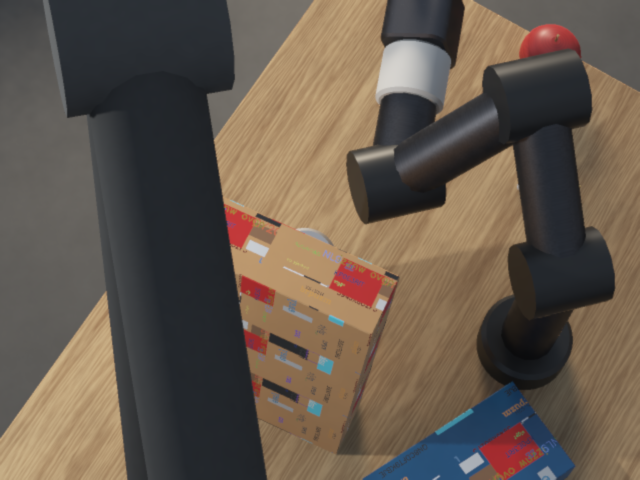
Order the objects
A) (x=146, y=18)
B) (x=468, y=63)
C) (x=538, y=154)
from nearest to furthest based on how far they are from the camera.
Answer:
(x=146, y=18), (x=538, y=154), (x=468, y=63)

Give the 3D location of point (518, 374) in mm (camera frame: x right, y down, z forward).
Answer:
(177, 120, 1561)

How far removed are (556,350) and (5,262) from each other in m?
0.987

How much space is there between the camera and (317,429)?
4.970 feet

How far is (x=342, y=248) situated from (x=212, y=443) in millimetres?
822

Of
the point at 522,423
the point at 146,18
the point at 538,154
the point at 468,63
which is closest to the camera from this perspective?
the point at 146,18

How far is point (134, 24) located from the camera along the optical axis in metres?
0.799

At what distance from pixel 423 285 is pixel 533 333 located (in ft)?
0.493

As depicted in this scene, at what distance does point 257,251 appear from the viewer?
1.301 m

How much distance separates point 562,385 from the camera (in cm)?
159.7

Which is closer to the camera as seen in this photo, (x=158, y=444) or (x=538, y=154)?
(x=158, y=444)

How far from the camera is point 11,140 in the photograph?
2.403 m

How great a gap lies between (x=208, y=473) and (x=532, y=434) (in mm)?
757

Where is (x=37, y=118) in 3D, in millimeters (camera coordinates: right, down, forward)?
(-390, -168, 2420)

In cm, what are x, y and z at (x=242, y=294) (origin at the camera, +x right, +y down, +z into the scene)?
(-5.8, 4.1, 132.3)

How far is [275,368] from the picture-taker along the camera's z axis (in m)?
1.430

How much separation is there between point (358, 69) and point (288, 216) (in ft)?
0.571

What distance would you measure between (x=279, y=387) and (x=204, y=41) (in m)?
0.692

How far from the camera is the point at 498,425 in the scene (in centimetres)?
153.7

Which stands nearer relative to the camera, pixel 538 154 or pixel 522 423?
pixel 538 154

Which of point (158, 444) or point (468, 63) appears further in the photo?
point (468, 63)

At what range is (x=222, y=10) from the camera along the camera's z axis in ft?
2.643

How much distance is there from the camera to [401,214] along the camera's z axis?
58.56 inches
